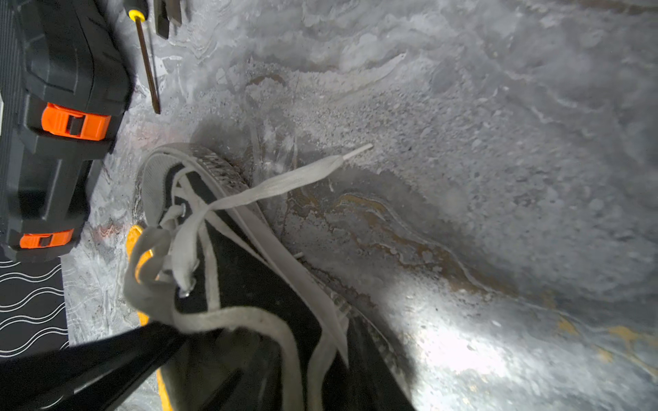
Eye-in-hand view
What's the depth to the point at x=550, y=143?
That's 9.4 centimetres.
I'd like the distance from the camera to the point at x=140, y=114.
That's 27.4 centimetres.
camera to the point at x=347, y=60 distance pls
That's 13.8 centimetres.
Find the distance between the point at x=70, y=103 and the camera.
I'd say 24.3 centimetres.
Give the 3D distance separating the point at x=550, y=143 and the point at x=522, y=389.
It's about 9.9 centimetres.
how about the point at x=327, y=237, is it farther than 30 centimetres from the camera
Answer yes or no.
no
